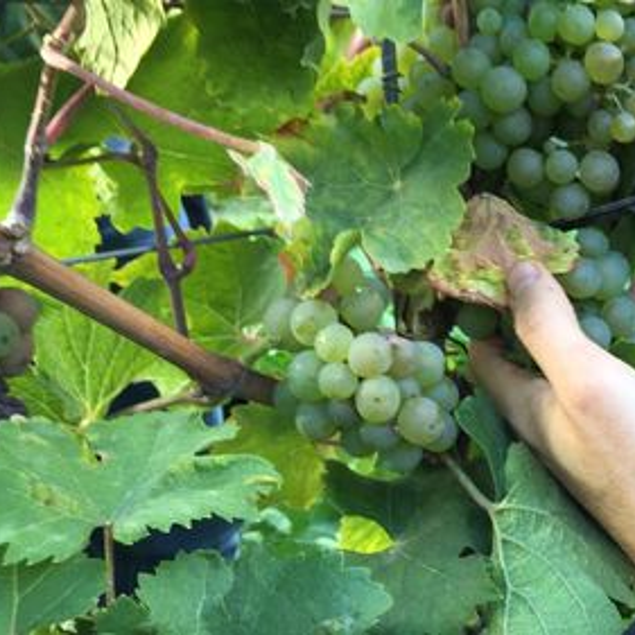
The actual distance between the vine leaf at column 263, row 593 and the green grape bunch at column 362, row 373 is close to eleven centimetres.
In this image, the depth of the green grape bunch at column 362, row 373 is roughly eighty-three centimetres.
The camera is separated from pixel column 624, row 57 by eighty-nine centimetres.
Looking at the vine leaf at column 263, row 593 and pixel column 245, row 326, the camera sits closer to the vine leaf at column 263, row 593.
